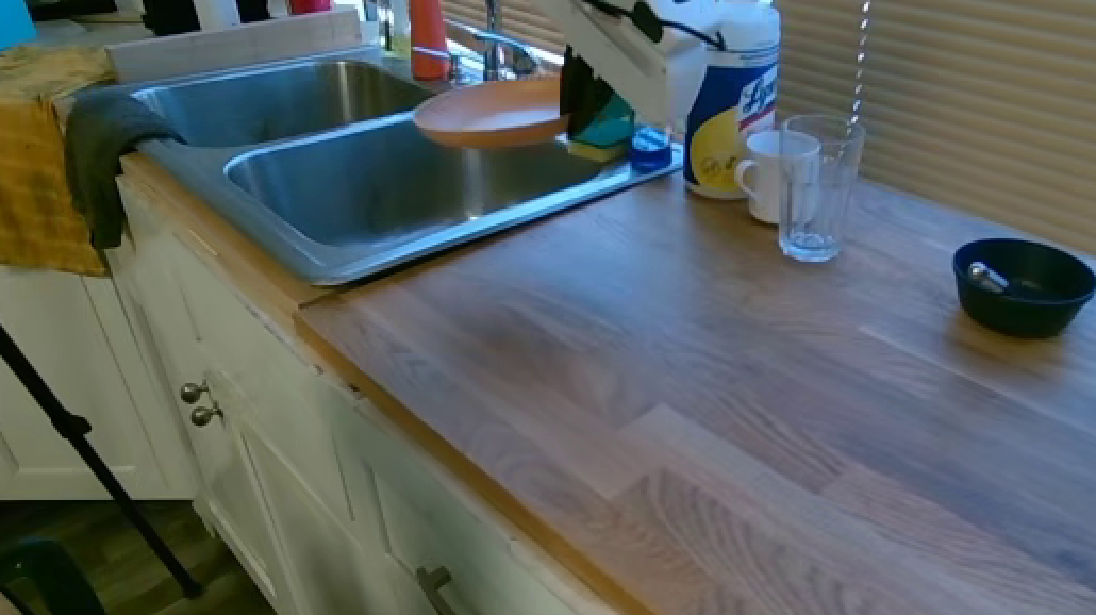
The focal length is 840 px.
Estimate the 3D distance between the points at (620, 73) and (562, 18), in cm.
7.5
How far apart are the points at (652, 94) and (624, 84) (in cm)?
3.2
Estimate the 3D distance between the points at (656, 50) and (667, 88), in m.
0.03
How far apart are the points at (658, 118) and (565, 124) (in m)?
0.14
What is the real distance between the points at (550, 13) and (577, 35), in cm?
3.6
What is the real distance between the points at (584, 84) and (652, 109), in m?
0.09
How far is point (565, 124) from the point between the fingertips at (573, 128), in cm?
1.5
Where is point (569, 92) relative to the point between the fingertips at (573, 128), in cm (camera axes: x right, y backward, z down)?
0.0, 3.9, -2.4
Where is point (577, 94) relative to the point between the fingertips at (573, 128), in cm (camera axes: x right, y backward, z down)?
0.8, 4.1, -2.2
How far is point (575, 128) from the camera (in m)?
0.78
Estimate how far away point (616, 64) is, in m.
0.70
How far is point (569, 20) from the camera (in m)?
0.71
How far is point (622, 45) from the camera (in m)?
0.68
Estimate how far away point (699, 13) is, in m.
0.64
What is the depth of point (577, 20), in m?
0.70
